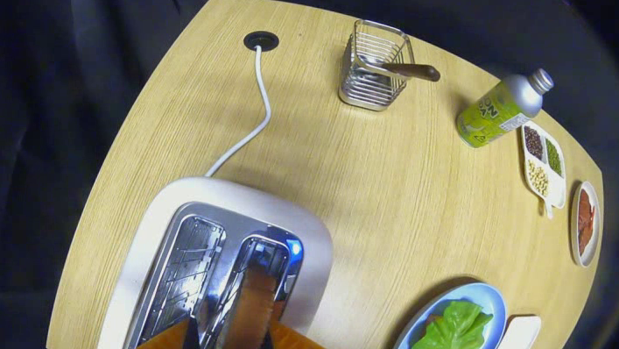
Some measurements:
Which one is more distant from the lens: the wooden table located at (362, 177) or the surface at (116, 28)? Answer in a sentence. In terms of distance to the camera, between the wooden table located at (362, 177) and the surface at (116, 28) the larger belongs to the surface at (116, 28).
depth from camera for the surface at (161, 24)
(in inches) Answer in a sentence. The camera is separated from the surface at (161, 24) by 25.1 in.
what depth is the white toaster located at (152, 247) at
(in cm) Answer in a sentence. From the lens, the white toaster located at (152, 247) is about 16.3 cm away.
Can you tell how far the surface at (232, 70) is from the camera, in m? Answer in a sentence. The camera sees the surface at (232, 70) at a depth of 0.405 m.
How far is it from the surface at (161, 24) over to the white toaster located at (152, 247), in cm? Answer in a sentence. The distance from the surface at (161, 24) to the white toaster located at (152, 247) is 78.6 cm.
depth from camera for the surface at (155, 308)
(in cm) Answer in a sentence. The surface at (155, 308) lies at roughly 15.2 cm from the camera.
